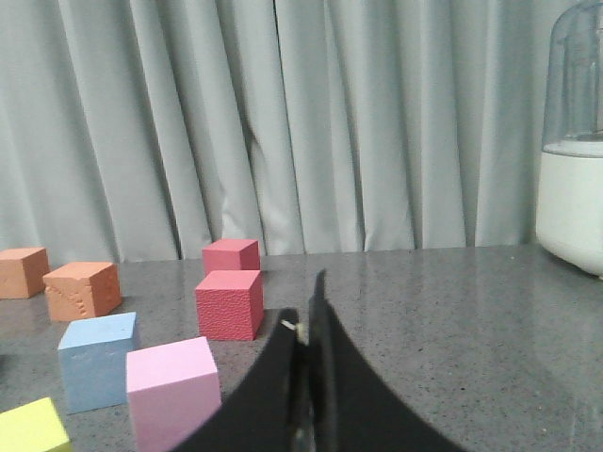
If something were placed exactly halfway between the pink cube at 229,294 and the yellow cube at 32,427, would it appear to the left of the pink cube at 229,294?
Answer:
yes
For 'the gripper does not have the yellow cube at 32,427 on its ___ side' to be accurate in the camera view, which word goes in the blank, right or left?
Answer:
right
